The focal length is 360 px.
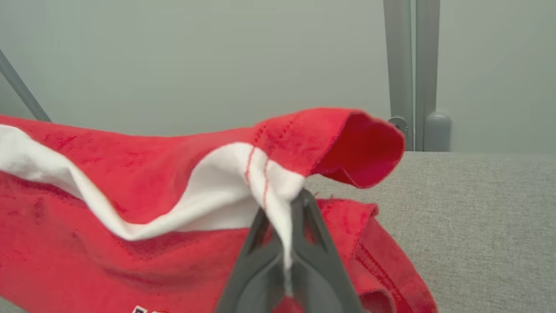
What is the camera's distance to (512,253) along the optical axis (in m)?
0.23

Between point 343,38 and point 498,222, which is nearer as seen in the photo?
point 498,222

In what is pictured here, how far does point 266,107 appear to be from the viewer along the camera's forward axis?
718mm

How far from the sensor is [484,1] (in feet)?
1.56

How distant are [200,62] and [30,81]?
0.60 meters

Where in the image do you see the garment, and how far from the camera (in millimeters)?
[53,231], 174 millimeters

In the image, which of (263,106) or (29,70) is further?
(29,70)

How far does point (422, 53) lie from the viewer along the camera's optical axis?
550 mm

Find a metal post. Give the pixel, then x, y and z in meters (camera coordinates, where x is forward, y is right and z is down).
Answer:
[404, 24], at (0.533, 0.188, -0.195)

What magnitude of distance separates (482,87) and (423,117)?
0.10 m

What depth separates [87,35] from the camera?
0.79 metres

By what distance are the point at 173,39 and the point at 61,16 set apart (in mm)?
292

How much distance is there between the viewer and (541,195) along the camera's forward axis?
0.27 metres

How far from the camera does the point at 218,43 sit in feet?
2.19

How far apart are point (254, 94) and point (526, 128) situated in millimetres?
468

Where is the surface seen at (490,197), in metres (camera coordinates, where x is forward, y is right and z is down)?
(0.278, 0.168, 0.032)

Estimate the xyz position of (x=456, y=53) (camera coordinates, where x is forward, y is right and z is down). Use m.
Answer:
(0.533, 0.265, -0.152)

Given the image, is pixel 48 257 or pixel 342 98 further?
pixel 342 98

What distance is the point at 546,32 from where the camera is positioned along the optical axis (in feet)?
1.54
